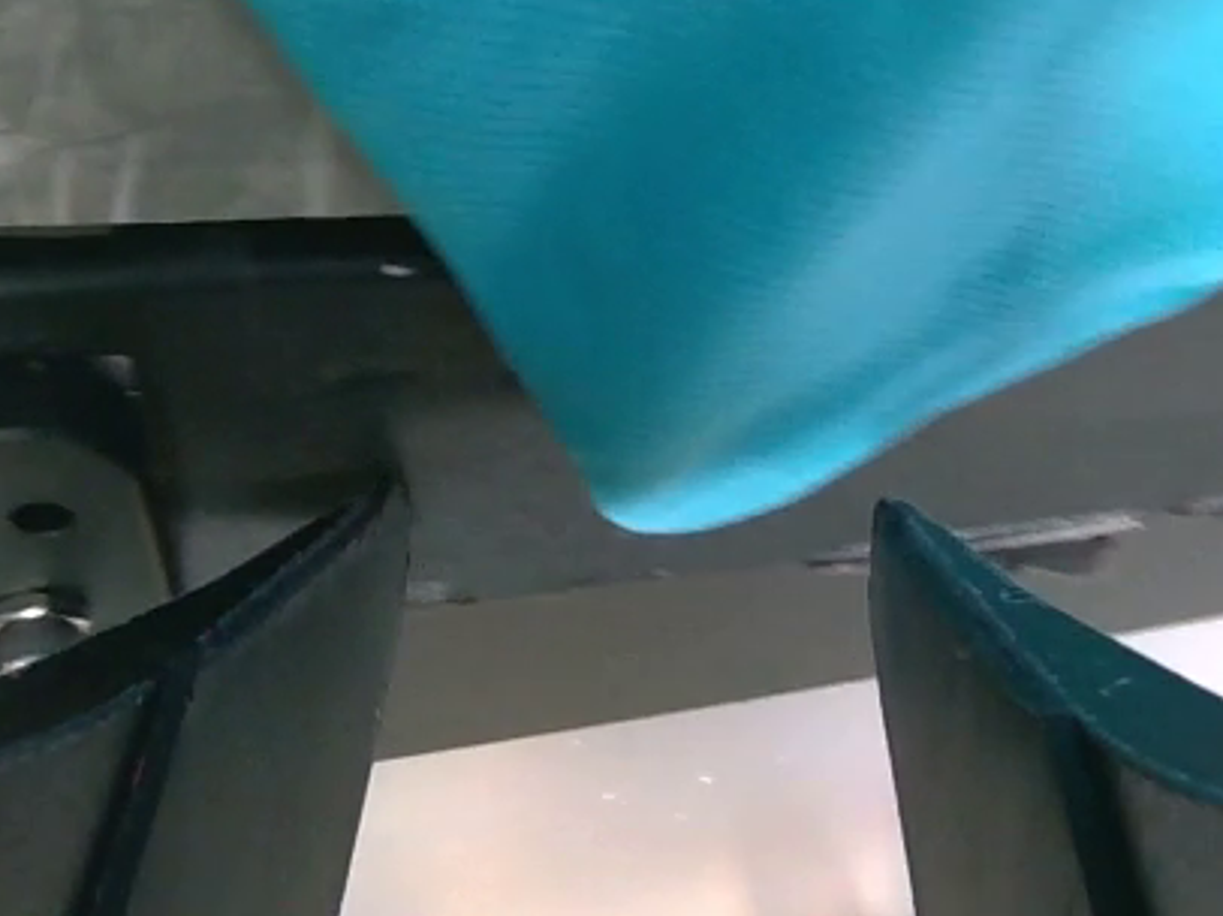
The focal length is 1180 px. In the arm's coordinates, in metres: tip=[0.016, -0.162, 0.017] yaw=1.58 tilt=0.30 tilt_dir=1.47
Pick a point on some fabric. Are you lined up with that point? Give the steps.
Fabric: pixel (829, 37)
Going straight down, the gripper lands at: (635, 518)
Error right in the image ≈ 0.024 m
Error up in the image ≈ 0.062 m
Image right, in the arm's axes = (cos(yaw), sin(yaw)) = (cos(1.58), sin(1.58)) = (-0.009, 1.000)
Image up, in the arm's axes = (-sin(yaw), cos(yaw)) = (-1.000, -0.009)
Move = error right × image right + error up × image up = 0.024 × (-0.009, 1.000) + 0.062 × (-1.000, -0.009) = (-0.062, 0.023) m
New position = tip + move = (0.016, -0.162) + (-0.062, 0.023) = (-0.046, -0.139) m
Length of the move = √((-0.062)² + 0.023²) = 0.066 m
Lined up (within 0.02 m)? 0.066 ≥ 0.02, so no
